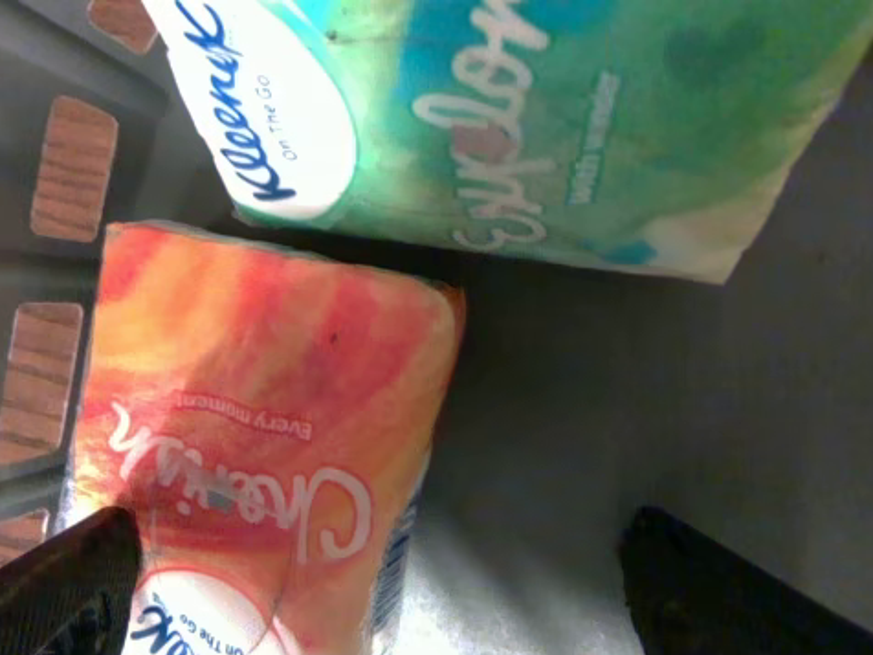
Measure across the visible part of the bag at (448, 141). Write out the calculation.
Physical size ≈ 6.9 cm
Edges: (206, 141), (807, 141)
Size in the image = 807 - 206 = 601 px
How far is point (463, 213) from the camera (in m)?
0.076
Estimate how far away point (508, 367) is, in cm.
9.4
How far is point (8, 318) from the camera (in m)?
0.086
